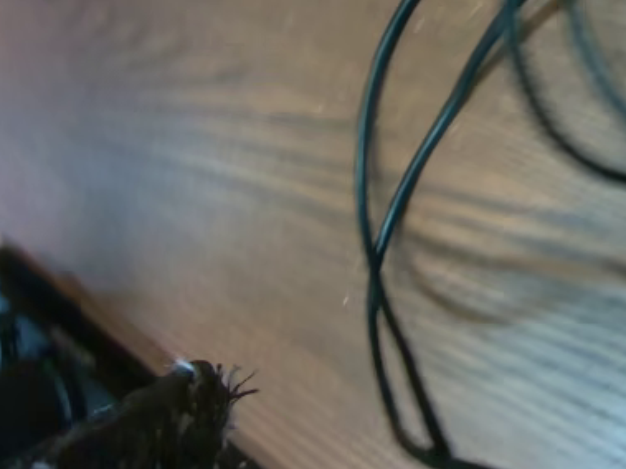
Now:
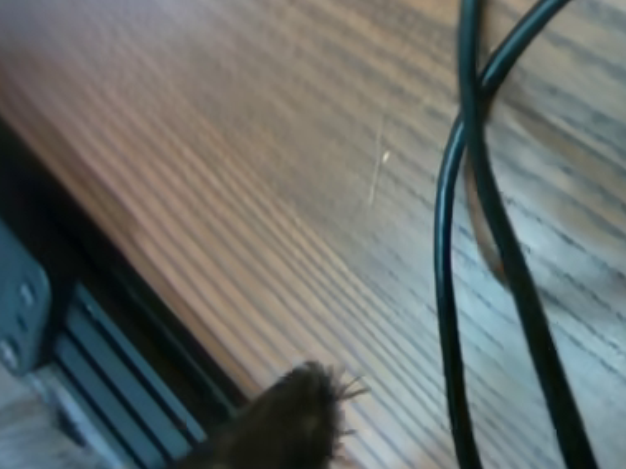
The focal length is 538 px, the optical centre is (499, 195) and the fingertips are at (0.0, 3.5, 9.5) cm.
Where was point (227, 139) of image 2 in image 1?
[255, 316]
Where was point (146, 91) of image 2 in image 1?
[202, 298]
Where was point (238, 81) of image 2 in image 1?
[254, 278]
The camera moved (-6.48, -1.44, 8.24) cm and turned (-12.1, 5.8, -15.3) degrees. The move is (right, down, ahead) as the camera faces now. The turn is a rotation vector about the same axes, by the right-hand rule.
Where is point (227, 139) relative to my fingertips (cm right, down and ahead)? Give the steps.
Match in image 1: (255, 316)
Lens distortion: small
Without the rotation = (255, 316) rotated by (12.1, -5.8, 15.3) degrees = (180, 127)
Shift in x = 180 - 227 = -47 px
Pixels from centre = 180 - 499 = -319 px
Depth = (focal length * move right - pixels from centre * move ahead) / shift = (538 * (-6.48) - (-319) * 8.24) / (-47) = (-3486.24 - (-2628.56)) / (-47) = -857.68 / (-47) = 18.2 cm
Right of the camera = (x - centre x) * depth / focal length = (227 - 499) * 18.2 / 538 = -9.2 cm
Down from the camera = (y - centre y) * depth / focal length = (139 - 195) * 18.2 / 538 = -1.9 cm
From the fingertips = (right, down, depth) - fingertips = (-9.2, -1.9, 18.2) - (0.0, 3.5, 9.5) = (-9.2, -5.4, 8.7) cm
Would the fingertips close on that exact spot? no
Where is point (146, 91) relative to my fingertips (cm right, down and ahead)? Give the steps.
Match in image 1: (202, 298)
Lens distortion: small
Without the rotation = (202, 298) rotated by (12.1, -5.8, 15.3) degrees = (125, 93)
Shift in x = 125 - 146 = -21 px
Pixels from centre = 125 - 499 = -374 px
Depth = (focal length * move right - pixels from centre * move ahead) / shift = (538 * (-6.48) - (-374) * 8.24) / (-21) = (-3486.24 - (-3081.76)) / (-21) = -404.48 / (-21) = 19.3 cm
Right of the camera ~ -12.9 cm
Down from the camera ~ -3.8 cm
From the fingertips = (right, down, depth) - fingertips = (-12.9, -3.8, 19.3) - (0.0, 3.5, 9.5) = (-12.9, -7.3, 9.8) cm
Would the fingertips close on that exact spot? no
